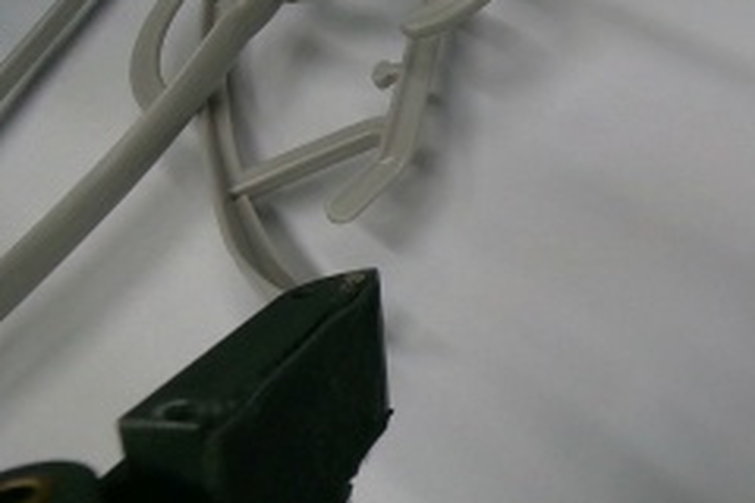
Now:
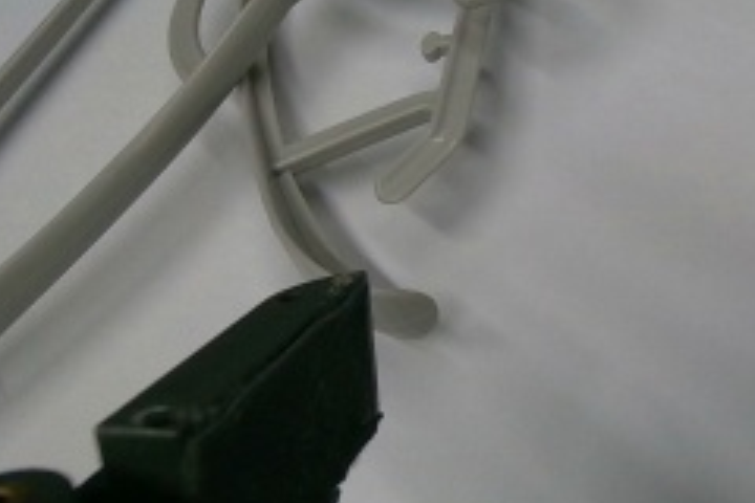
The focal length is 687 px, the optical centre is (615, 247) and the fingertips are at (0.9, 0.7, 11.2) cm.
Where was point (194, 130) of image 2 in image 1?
[156, 156]
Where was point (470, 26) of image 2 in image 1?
[418, 54]
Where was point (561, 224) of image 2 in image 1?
[505, 239]
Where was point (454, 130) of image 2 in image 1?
[402, 152]
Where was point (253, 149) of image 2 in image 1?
[211, 174]
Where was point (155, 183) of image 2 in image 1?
[117, 209]
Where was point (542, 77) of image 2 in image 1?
[488, 100]
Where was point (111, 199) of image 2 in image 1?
[72, 225]
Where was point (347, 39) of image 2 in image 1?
[304, 67]
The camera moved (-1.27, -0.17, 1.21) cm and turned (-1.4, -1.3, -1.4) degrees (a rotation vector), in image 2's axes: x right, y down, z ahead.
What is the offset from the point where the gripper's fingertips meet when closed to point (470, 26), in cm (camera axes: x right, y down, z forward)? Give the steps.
In image 1: (418, 54)
Lens distortion: small
Without the rotation = (418, 54) rotated by (1.4, 1.3, 1.4) degrees = (438, 32)
Parallax in x = 438 - 470 = -32 px
Pixels from centre = 438 - 615 = -177 px
Depth = (focal length * move right - pixels from centre * move ahead) / parallax = (687 * (-1.27) - (-177) * 1.21) / (-32) = (-872.49 - (-214.17)) / (-32) = -658.32 / (-32) = 20.6 cm
Right of the camera = (x - centre x) * depth / focal length = (470 - 615) * 20.6 / 687 = -4.3 cm
Down from the camera = (y - centre y) * depth / focal length = (26 - 247) * 20.6 / 687 = -6.6 cm
Offset = (right, down, depth) - fingertips = (-4.3, -6.6, 20.6) - (0.9, 0.7, 11.2) = (-5.2, -7.3, 9.4) cm
Between the fingers? no
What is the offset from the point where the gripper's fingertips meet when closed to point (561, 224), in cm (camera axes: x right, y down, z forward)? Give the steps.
In image 1: (505, 239)
Lens distortion: small
Without the rotation = (505, 239) rotated by (1.4, 1.3, 1.4) degrees = (521, 220)
Parallax in x = 521 - 561 = -40 px
Pixels from centre = 521 - 615 = -94 px
Depth = (focal length * move right - pixels from centre * move ahead) / parallax = (687 * (-1.27) - (-94) * 1.21) / (-40) = (-872.49 - (-113.74)) / (-40) = -758.75 / (-40) = 19.0 cm
Right of the camera = (x - centre x) * depth / focal length = (561 - 615) * 19.0 / 687 = -1.5 cm
Down from the camera = (y - centre y) * depth / focal length = (224 - 247) * 19.0 / 687 = -0.6 cm
Offset = (right, down, depth) - fingertips = (-1.5, -0.6, 19.0) - (0.9, 0.7, 11.2) = (-2.4, -1.3, 7.8) cm
Between the fingers? no
